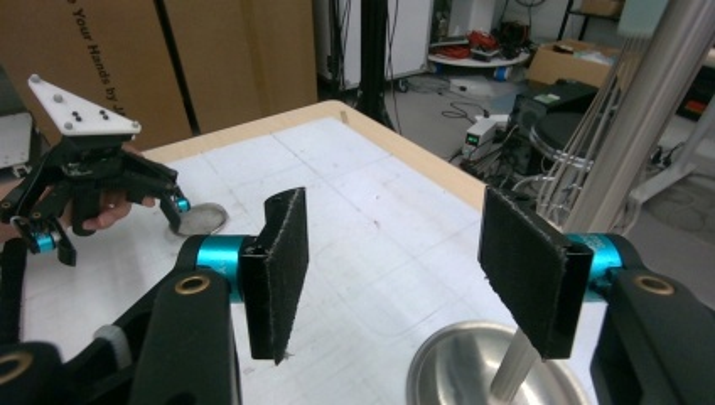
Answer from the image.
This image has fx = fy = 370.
From the camera, the spot at pixel x=125, y=91 is more distant than the spot at pixel x=100, y=319 by 4.5 feet.
For the pole at x=641, y=110 versus the spot at pixel x=93, y=291, closer to the camera is the pole at x=641, y=110.
The depth of the spot at pixel x=240, y=24 is 6.1 feet.
The pole at x=641, y=110 and the spot at pixel x=125, y=91 are 6.8 feet apart.
Relative to the camera, the spot at pixel x=307, y=102 sits at a depth of 7.5 feet.
Relative to the spot at pixel x=552, y=181, the spot at pixel x=231, y=51 is further back by 1.6 feet.
